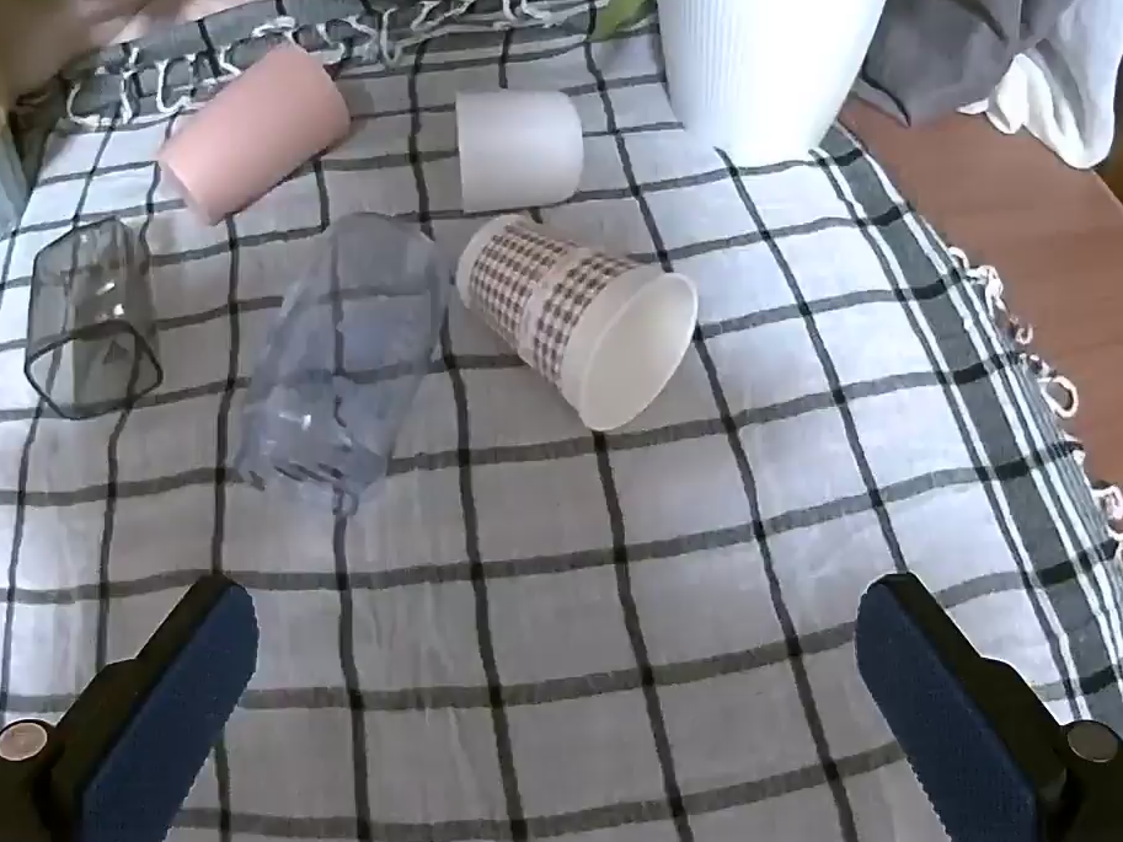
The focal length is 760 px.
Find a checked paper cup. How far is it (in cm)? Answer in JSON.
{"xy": [581, 316], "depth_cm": 29.6}
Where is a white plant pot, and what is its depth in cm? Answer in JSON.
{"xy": [771, 39], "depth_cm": 36.3}
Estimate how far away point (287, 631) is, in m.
0.285
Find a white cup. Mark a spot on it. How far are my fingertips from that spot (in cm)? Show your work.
Where the fingertips would meet: pixel (559, 574), depth ~ 12.9 cm
White cup: pixel (519, 150), depth ~ 37.8 cm
Ahead = object depth - fingertip depth = 37.8 - 12.9 = 24.9 cm
Right of the fingertips ~ -1.8 cm
Down from the fingertips ~ -14.7 cm
Total distance = sqrt(ahead**2 + right**2 + down**2) = sqrt(24.9**2 + (-1.8)**2 + (-14.7)**2) = 29.0 cm
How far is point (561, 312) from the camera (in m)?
0.302
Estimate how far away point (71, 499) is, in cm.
32.0
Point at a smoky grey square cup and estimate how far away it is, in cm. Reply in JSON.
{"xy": [91, 316], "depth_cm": 38.5}
